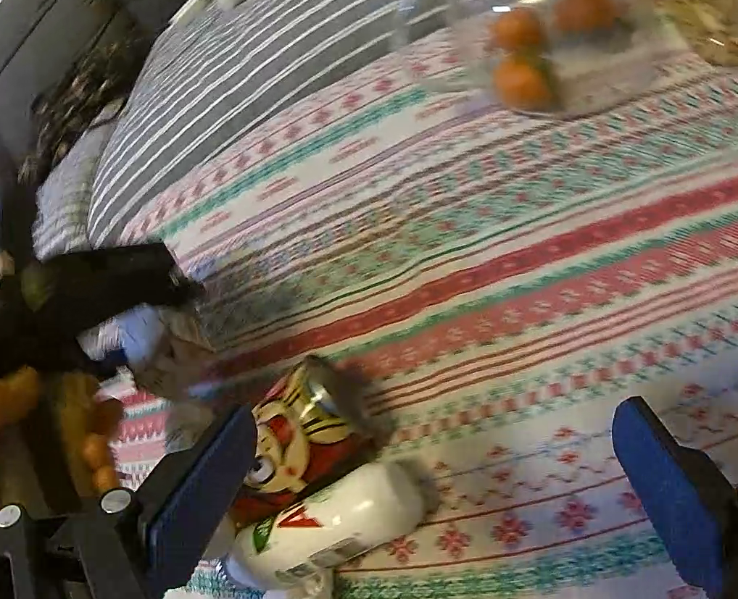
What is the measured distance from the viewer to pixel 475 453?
192 mm

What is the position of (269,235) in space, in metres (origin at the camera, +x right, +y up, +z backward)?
(-0.075, 0.047, -0.327)

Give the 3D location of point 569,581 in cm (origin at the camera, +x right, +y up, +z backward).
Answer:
(7.8, -12.0, -14.6)

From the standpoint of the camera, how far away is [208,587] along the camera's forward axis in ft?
0.784

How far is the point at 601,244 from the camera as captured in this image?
19.6cm

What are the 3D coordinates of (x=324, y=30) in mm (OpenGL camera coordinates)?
(-47, 234, -341)

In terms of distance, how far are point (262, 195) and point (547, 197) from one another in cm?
22.4

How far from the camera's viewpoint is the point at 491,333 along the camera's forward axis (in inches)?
8.25

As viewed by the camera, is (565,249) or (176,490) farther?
(565,249)

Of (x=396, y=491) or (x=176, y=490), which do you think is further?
(x=396, y=491)

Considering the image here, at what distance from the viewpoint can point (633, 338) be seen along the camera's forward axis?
0.565ft

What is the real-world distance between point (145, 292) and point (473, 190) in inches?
7.49

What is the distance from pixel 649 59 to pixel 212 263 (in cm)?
35.8

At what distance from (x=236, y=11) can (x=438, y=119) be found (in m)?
0.379

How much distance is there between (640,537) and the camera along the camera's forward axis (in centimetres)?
13.8

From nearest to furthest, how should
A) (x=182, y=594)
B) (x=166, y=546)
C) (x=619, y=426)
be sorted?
(x=166, y=546) → (x=619, y=426) → (x=182, y=594)

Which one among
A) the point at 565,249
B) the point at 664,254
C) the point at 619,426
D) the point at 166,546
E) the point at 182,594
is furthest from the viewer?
the point at 182,594

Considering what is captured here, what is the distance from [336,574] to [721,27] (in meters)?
0.386

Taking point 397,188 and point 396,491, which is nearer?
point 396,491

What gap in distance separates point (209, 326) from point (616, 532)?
0.295 m

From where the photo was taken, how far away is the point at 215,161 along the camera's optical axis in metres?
0.397

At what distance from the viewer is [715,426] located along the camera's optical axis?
13.8 cm

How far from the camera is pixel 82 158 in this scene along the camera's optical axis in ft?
1.962
